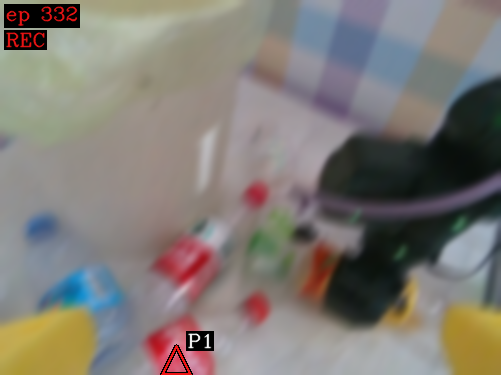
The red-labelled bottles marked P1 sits 25.6 centimeters from the gripper's fingertips.
